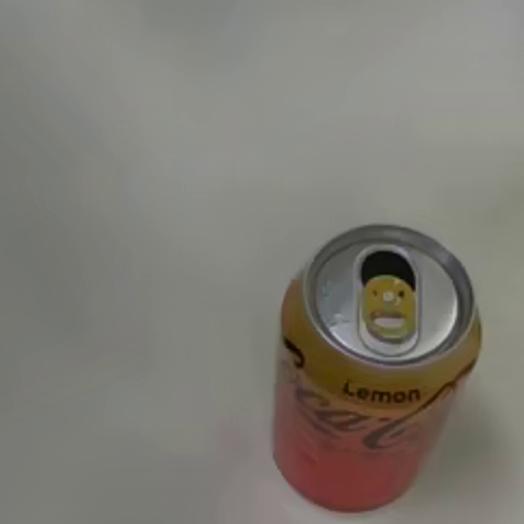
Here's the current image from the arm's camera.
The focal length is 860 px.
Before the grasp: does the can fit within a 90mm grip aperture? yes
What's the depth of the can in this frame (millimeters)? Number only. 260
